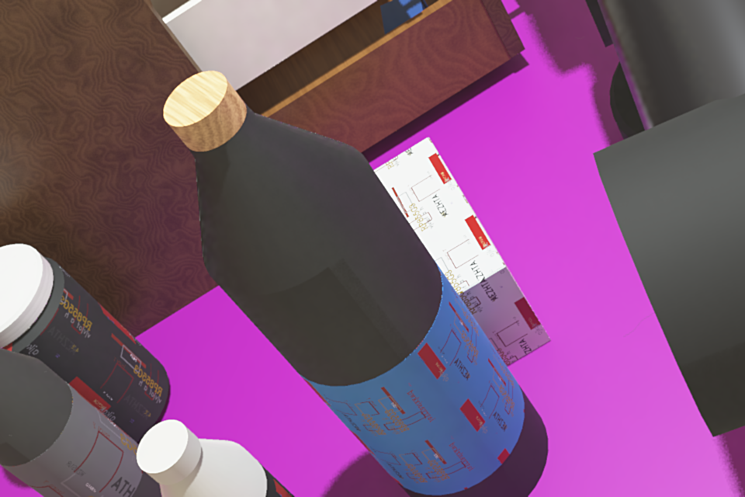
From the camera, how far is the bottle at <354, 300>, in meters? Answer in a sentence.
That's 0.550 meters.
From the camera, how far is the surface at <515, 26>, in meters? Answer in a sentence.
That's 0.939 meters.
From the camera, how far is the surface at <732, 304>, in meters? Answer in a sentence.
That's 0.381 meters.
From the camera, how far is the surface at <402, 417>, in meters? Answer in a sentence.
That's 0.612 meters.
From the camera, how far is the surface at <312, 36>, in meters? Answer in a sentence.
That's 0.830 meters.
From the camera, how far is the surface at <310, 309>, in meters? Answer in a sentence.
That's 0.546 meters.
